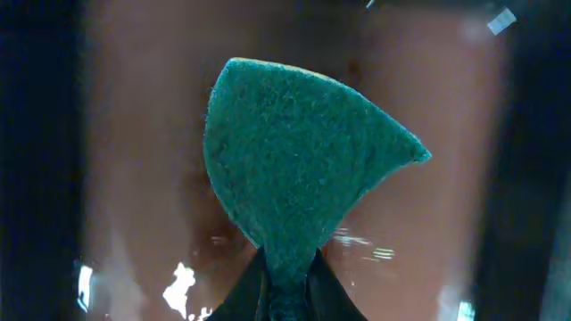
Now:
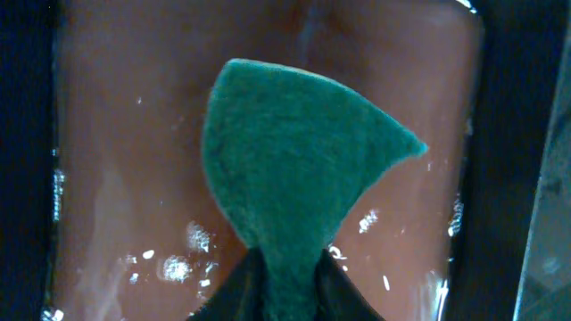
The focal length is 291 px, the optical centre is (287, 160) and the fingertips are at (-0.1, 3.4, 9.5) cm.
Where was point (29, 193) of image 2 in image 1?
[57, 193]
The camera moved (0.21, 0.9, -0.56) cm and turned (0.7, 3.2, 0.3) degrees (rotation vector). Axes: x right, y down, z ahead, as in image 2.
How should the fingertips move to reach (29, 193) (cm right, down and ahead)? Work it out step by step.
Match in image 1: (57, 193)
Lens distortion: small
Corrected for the turn = (57, 193) rotated by (-0.7, -3.2, -0.3) degrees = (29, 200)
Disparity in y = 200 - 193 = 7 px, too small to triangulate
Depth ≈ 10.4 cm
Right of the camera ≈ -9.4 cm
Down from the camera ≈ 1.2 cm
Offset = (right, down, depth) - fingertips = (-9.4, 1.2, 10.4) - (-0.1, 3.4, 9.5) = (-9.3, -2.2, 0.9) cm
Is that point where the fingertips would close? no
